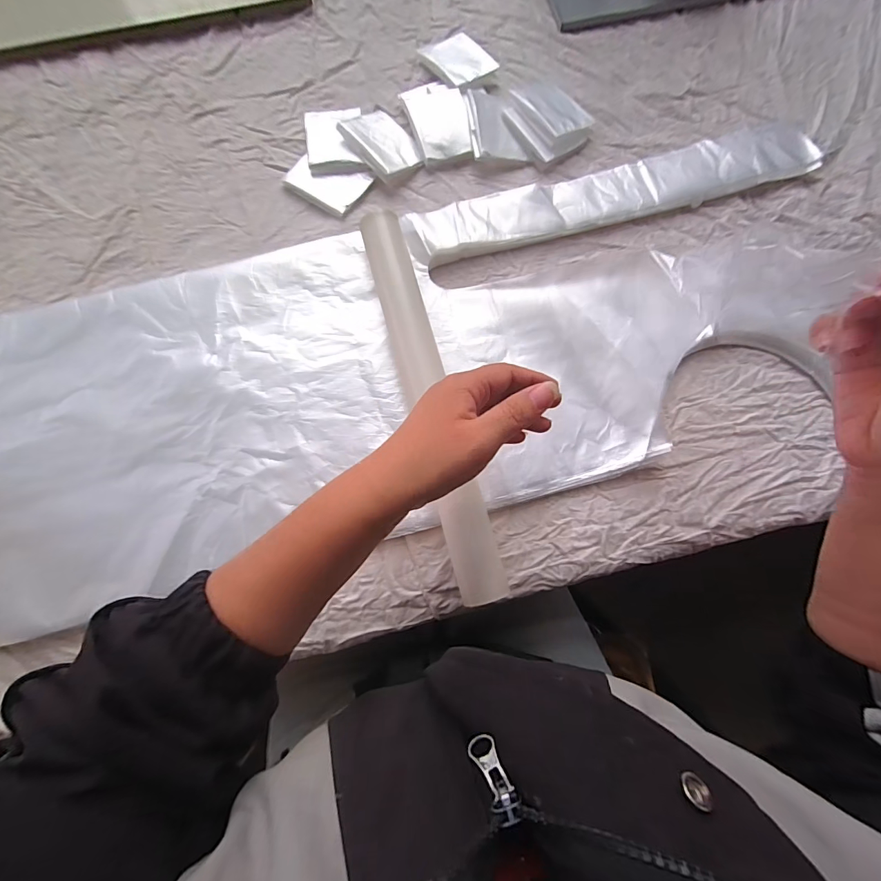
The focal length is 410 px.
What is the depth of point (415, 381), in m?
0.353
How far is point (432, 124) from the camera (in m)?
0.439
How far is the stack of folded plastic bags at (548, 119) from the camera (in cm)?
44.7
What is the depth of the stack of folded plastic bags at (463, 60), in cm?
47.0
